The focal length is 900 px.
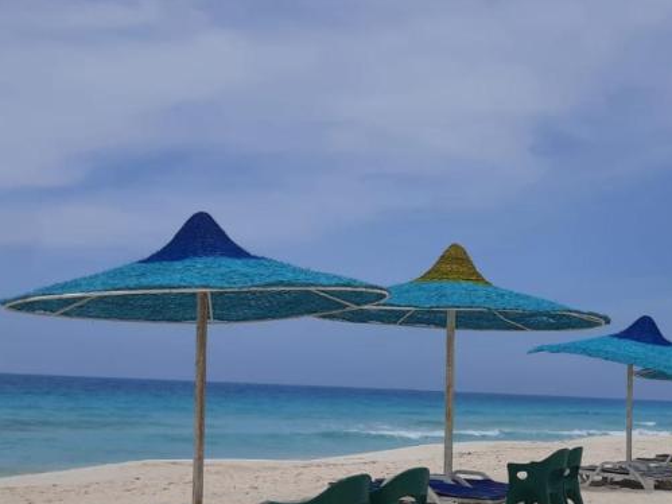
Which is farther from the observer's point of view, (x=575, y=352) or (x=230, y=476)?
(x=230, y=476)

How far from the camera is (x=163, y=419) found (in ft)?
138

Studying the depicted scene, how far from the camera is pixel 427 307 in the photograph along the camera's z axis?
26.0ft

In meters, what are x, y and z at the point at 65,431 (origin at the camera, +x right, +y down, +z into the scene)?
(-9.29, 6.31, 32.18)

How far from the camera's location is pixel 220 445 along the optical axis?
29.7 m

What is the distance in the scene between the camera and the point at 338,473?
14611 mm

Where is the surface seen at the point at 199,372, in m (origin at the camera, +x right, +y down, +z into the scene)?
(-0.93, 0.85, 6.38)

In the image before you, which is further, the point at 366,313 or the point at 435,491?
the point at 366,313

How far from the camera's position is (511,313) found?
9.01 metres

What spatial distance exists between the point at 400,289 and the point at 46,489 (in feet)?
18.9

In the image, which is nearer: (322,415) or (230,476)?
(230,476)

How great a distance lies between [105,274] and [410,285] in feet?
10.5

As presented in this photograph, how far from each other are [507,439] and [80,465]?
16.4 metres

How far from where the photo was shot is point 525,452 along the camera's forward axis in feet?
66.7

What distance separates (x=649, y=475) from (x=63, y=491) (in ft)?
23.6

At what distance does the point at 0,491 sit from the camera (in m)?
11.6

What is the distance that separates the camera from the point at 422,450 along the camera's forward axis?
22.7 metres

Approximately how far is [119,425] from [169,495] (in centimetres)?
2728

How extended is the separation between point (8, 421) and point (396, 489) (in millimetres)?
34070

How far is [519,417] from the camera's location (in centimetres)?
6069

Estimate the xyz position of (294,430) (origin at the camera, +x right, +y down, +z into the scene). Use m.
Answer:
(-1.72, 7.52, 37.72)

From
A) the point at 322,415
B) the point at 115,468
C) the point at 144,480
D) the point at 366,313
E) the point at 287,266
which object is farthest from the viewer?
the point at 322,415

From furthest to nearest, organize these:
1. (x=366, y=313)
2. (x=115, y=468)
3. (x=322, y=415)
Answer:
(x=322, y=415)
(x=115, y=468)
(x=366, y=313)
